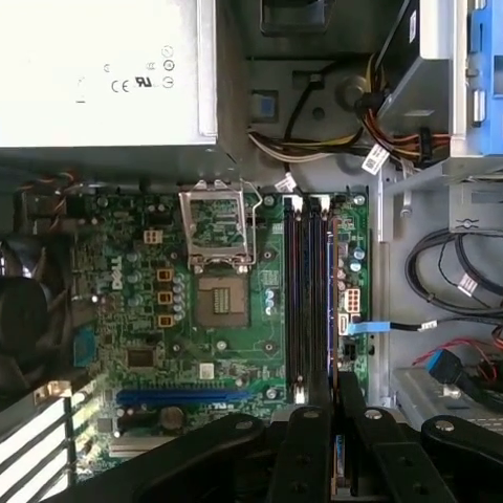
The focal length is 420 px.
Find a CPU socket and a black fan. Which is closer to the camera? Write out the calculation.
CPU socket: pixel (218, 299), depth ≈ 33.0 cm
Black fan: pixel (16, 315), depth ≈ 22.8 cm
Comparison: 22.8 < 33.0
Closer: black fan
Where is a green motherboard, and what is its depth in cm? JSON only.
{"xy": [137, 347], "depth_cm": 33.2}
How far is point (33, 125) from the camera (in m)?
0.184
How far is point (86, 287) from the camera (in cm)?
32.9
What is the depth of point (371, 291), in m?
0.342
